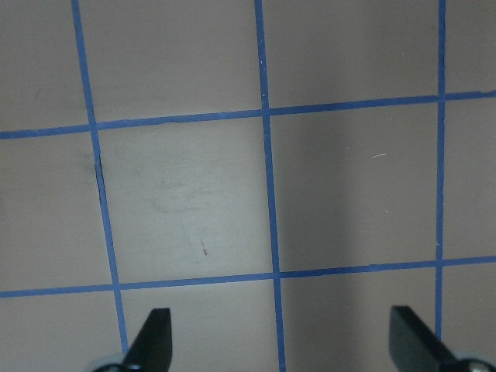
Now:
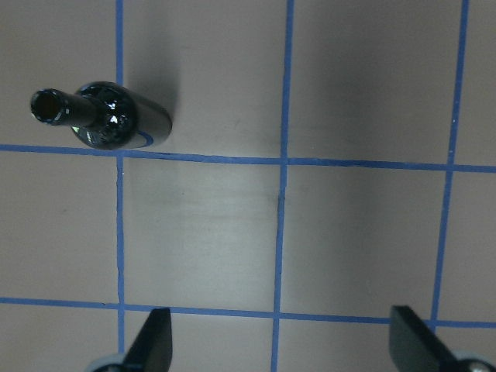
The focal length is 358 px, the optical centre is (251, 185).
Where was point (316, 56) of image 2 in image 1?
[105, 12]
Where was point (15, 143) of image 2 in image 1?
out of view
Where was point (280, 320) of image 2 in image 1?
[122, 291]
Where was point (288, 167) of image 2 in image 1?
[99, 132]
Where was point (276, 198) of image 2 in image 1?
[92, 166]
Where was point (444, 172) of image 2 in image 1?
[260, 118]
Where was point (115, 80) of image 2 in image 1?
out of view
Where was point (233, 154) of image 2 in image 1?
[39, 126]
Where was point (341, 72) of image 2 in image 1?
[134, 25]
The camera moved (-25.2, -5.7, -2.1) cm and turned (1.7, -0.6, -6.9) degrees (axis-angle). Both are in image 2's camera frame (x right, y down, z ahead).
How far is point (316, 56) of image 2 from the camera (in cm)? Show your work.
Same point in image 1: (105, 12)
Lens distortion: small
With the camera's turn undone = (105, 12) rotated by (-1.7, 0.6, 6.9) degrees = (132, 10)
Parallax in x = 132 − 316 = -184 px
Pixels from centre = 132 − 251 = -119 px
Depth = (focal length × move right − pixels from centre × move ahead) / parallax = (358 × (-25.2) − (-119) × (-2.1)) / (-184) = (-9021.6 − 249.9) / (-184) = -9271.5 / (-184) = 50.4 cm
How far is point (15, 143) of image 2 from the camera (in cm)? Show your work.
Same point in image 1: out of view, so can't triangulate
Depth ≈ 52.9 cm
